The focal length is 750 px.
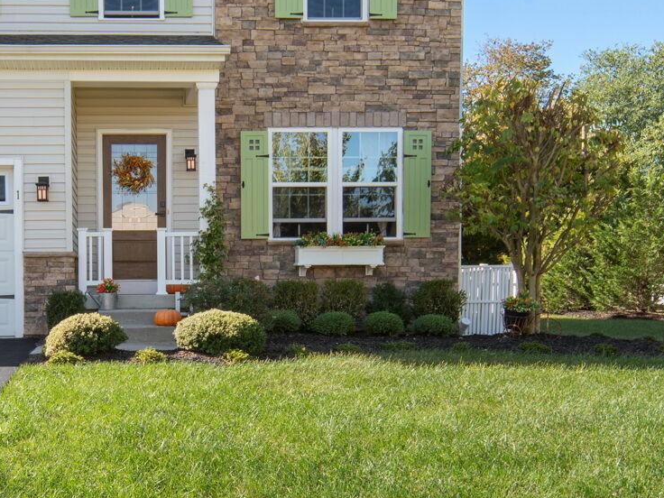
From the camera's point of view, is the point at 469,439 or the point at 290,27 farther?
the point at 290,27

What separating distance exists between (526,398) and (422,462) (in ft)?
7.24

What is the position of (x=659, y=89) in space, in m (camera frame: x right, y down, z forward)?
(12.27, -6.46, 32.90)

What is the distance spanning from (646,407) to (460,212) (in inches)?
220

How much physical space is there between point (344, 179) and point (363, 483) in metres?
7.68

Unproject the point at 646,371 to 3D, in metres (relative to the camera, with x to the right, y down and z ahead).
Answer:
(2.94, 1.16, 8.46)

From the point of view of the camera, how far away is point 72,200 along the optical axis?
33.1 ft

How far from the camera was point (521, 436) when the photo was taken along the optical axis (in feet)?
18.0

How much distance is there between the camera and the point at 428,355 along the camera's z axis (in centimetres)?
890

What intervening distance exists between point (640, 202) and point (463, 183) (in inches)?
400

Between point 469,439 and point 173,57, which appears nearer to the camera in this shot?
point 469,439

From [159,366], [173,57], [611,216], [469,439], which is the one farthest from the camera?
[611,216]

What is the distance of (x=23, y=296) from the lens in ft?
31.9

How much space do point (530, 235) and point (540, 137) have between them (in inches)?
52.8

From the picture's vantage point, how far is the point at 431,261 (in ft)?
39.7

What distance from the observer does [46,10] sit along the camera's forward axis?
1049cm

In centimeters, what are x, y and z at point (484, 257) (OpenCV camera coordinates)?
(313, 11, 1805)

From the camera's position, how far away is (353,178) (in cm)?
1168

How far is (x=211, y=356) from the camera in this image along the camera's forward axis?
819cm

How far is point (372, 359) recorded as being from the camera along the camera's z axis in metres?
8.41

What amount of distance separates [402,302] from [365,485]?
24.0 ft

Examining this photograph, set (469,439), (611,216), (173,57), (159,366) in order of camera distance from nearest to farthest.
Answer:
(469,439), (159,366), (173,57), (611,216)
